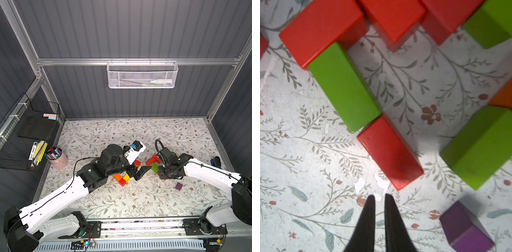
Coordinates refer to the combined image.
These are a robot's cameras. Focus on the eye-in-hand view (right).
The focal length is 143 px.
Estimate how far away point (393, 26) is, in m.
0.100
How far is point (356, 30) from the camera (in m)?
0.113
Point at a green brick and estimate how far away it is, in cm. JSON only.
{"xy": [343, 85], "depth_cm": 10.9}
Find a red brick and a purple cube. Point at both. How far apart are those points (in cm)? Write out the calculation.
Red brick: at (389, 151), depth ≈ 11.8 cm
Purple cube: at (466, 228), depth ≈ 12.7 cm
Offset across the image ≈ 9.6 cm
Depth offset = 12.7 − 11.8 = 0.9 cm
Distance = √(offset across the image² + depth offset²) = √(9.6² + 0.9²) = 9.6 cm
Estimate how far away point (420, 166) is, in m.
0.119
